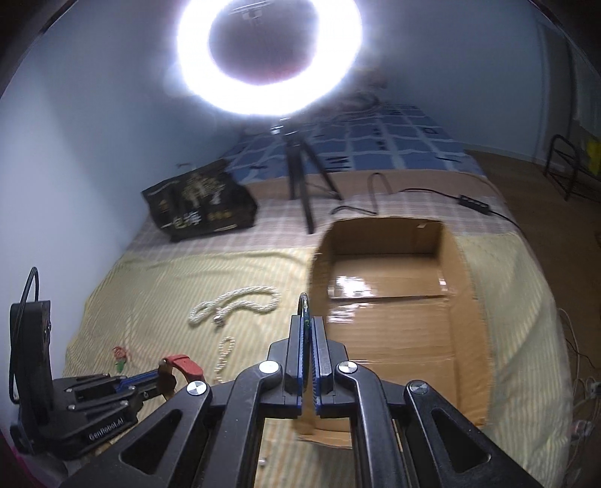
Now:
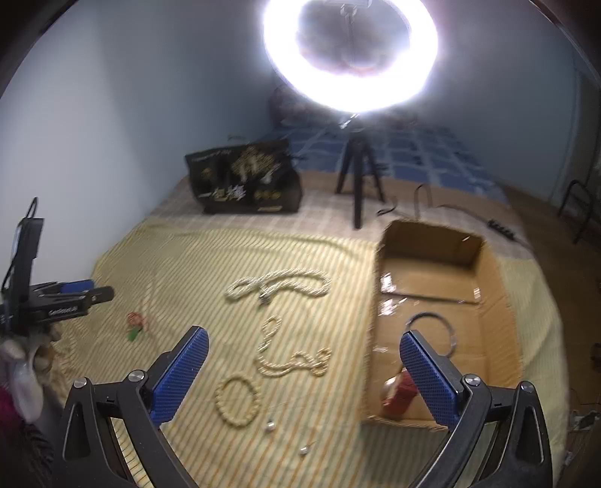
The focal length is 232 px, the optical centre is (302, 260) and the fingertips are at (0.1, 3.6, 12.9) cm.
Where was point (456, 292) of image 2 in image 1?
[419, 286]
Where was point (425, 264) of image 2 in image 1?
[381, 261]
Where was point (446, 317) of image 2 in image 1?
[407, 316]
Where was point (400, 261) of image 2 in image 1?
[353, 262]
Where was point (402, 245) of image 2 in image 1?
[351, 244]
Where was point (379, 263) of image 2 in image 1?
[320, 271]
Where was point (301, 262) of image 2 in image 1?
[253, 279]
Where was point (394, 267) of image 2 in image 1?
[345, 270]
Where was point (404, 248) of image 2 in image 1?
[355, 247]
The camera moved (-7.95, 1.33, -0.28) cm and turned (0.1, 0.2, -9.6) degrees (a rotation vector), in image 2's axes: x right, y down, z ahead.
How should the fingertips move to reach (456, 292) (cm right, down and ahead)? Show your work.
In image 1: (419, 286)
Lens distortion: too large to triangulate
Estimated depth ≈ 27.7 cm
Right of the camera ≈ 22.2 cm
Down from the camera ≈ 4.6 cm
From the fingertips = (right, down, depth) - fingertips = (22.2, 4.6, 27.7) - (0.1, 3.6, 12.9) = (22.1, 1.0, 14.8) cm
Is that point where the fingertips would close? no
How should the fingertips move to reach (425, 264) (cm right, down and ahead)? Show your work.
In image 1: (381, 261)
Lens distortion: too large to triangulate
Estimated depth ≈ 31.9 cm
Right of the camera ≈ 18.8 cm
Down from the camera ≈ 0.6 cm
From the fingertips = (right, down, depth) - fingertips = (18.8, 0.6, 31.9) - (0.1, 3.6, 12.9) = (18.7, -3.0, 19.0) cm
Is that point where the fingertips would close? no
